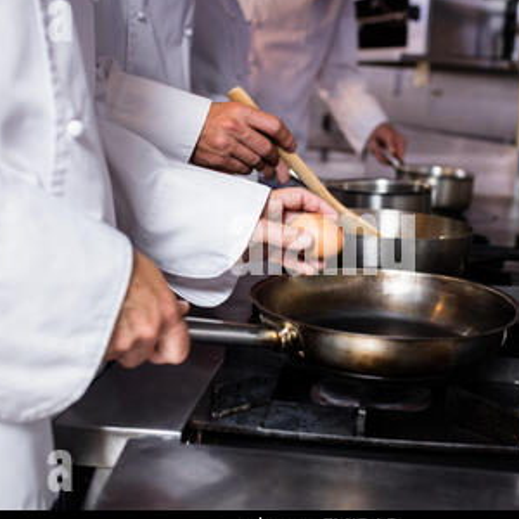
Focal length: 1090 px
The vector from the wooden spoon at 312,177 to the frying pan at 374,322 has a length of thirteen inches.
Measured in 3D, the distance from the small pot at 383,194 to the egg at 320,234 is fifteen inches.
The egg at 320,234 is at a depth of forty-five inches.
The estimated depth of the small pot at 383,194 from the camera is fifty-nine inches.
